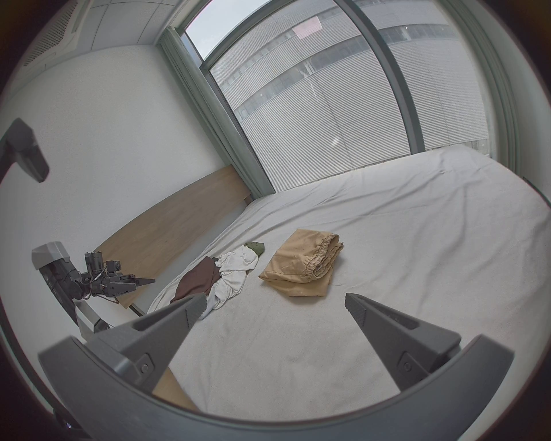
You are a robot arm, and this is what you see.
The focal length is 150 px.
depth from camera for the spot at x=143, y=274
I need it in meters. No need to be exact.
0.73m.

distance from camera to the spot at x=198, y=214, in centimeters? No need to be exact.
113cm.

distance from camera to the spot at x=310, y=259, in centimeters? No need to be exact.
40cm.

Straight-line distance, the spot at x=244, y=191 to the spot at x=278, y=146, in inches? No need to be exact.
23in.

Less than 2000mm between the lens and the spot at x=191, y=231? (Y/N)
Y.

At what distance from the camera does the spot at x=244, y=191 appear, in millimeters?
1570mm.

